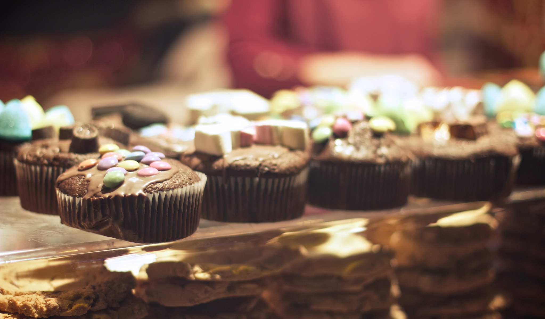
what is distance between the marshmallow piece at column 213, row 139 and the baked pastry at column 131, row 197
~61 millimeters
So how far away from us is the cookie on tray at column 195, row 291 in this picture?
~314 millimeters
Can you estimate how far the cookie on tray at column 195, row 291 is from the paper cupcake liner at column 137, row 213?
~49 millimeters
Which is nearer to the camera, would you say: the spot at pixel column 389, row 191 or the paper cupcake liner at column 137, row 213?
the paper cupcake liner at column 137, row 213
